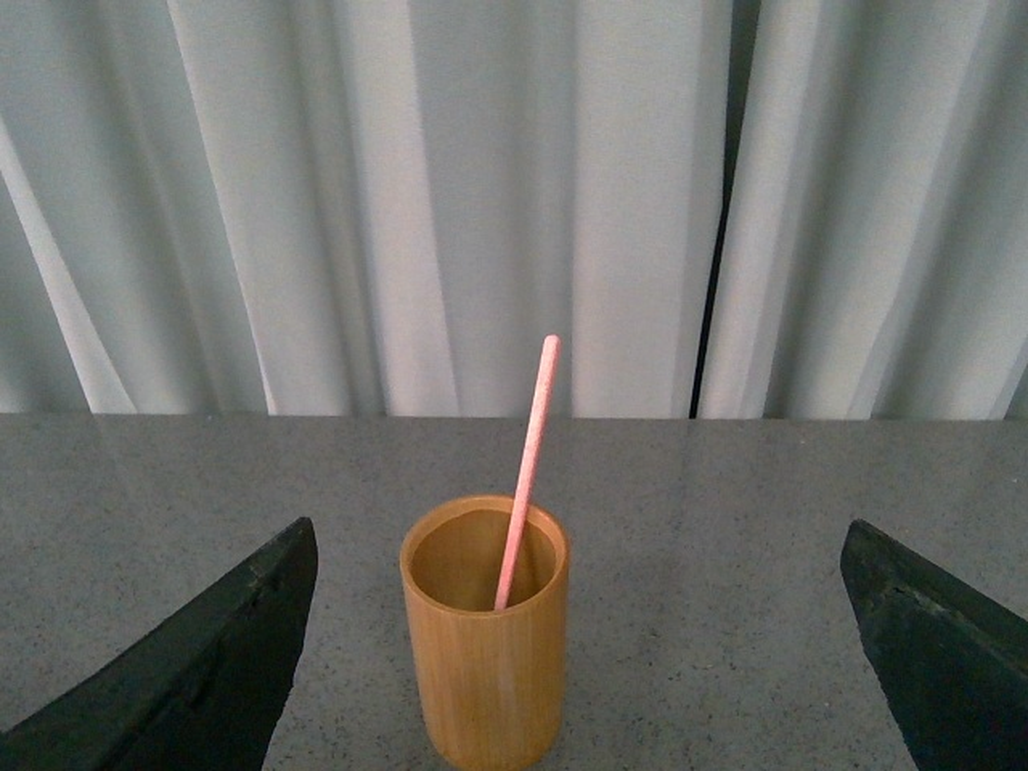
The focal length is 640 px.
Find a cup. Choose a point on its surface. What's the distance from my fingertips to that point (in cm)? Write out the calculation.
Where the fingertips would meet: pixel (565, 537), depth ~ 10.0 cm
Cup: pixel (487, 665), depth ~ 28.8 cm
Forward = object depth - fingertip depth = 28.8 - 10.0 = 18.8 cm
Right of the fingertips ~ -2.0 cm
Down from the fingertips ~ 10.1 cm
Distance = sqrt(forward**2 + right**2 + down**2) = sqrt(18.8**2 + (-2.0)**2 + 10.1**2) = 21.4 cm
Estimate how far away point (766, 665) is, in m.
0.393
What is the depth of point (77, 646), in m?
0.416
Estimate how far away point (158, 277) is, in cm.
62.2
